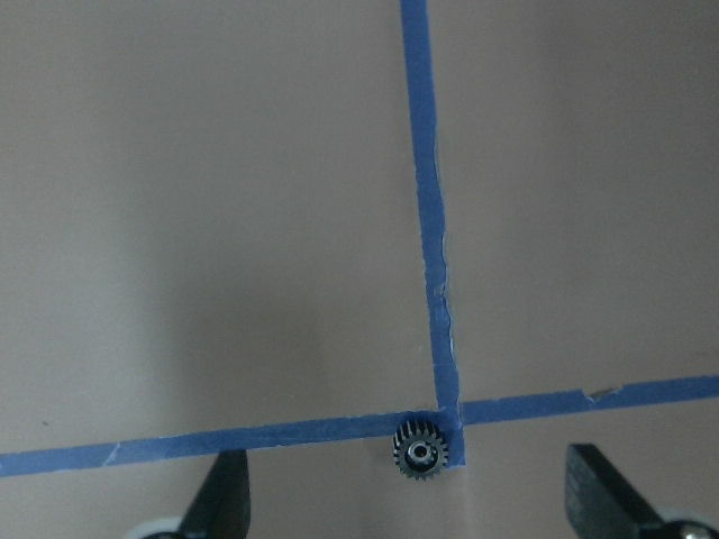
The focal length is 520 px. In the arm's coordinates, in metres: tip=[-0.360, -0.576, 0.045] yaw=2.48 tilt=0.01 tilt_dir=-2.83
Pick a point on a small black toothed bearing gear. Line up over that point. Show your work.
Small black toothed bearing gear: at (420, 444)
Going straight down, the gripper lands at: (393, 400)
Offset right in the image ≈ 0.009 m
Offset up in the image ≈ -0.015 m
Image right, in the arm's axes = (cos(yaw), sin(yaw)) = (cos(2.48), sin(2.48)) = (-0.789, 0.614)
Image up, in the arm's axes = (-sin(yaw), cos(yaw)) = (-0.614, -0.789)
Move = offset right × image right + offset up × image up = 0.009 × (-0.789, 0.614) + (-0.015) × (-0.614, -0.789) = (0.002, 0.017) m
Target = tip + move = (-0.360, -0.576) + (0.002, 0.017) = (-0.358, -0.559) m
Length of the move = √(0.002² + 0.017²) = 0.017 m
Already lined up (within 0.02 m)? 0.017 < 0.02, so yes
